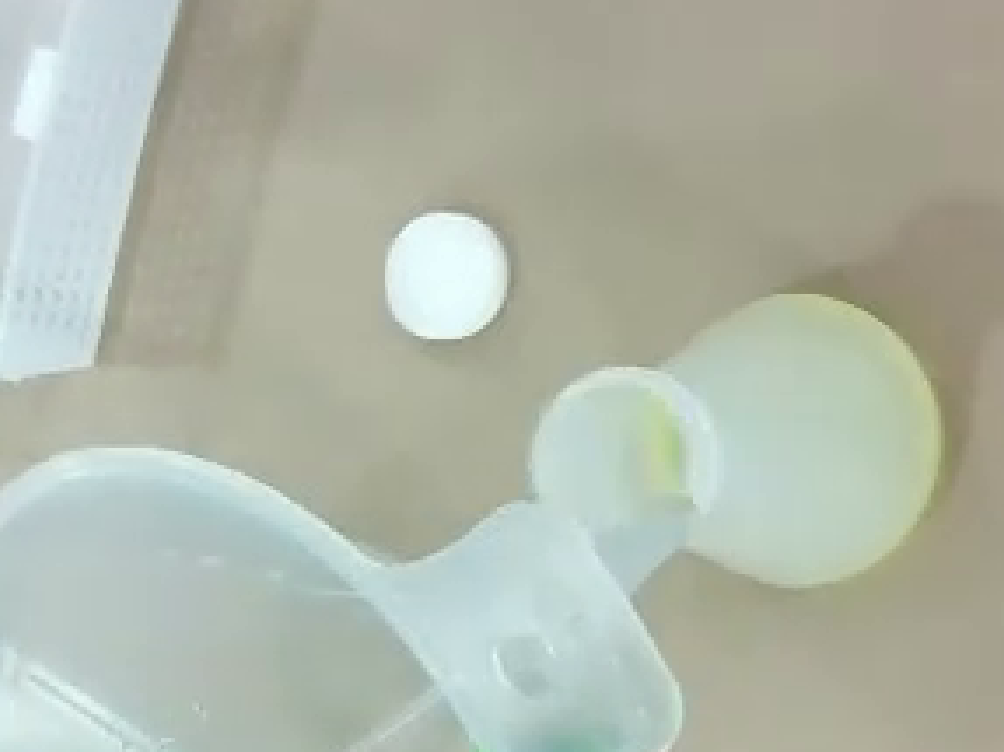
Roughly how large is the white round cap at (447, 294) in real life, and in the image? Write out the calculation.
Real size ~ 5.3 cm
Edges: (447, 215), (447, 341)
Size in pixels = 341 - 215 = 126 px
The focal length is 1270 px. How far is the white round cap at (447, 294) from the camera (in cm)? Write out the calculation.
Depth = focal length * real size / size in pixels = 1270 * 5.3 / 126 = 53.4 cm
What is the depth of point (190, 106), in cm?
59.9
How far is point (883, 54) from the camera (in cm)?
43.3
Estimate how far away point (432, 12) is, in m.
0.527
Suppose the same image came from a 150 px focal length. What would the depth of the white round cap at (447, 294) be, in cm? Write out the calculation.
Depth = focal length * real size / size in pixels = 150 * 5.3 / 126 = 6.3 cm
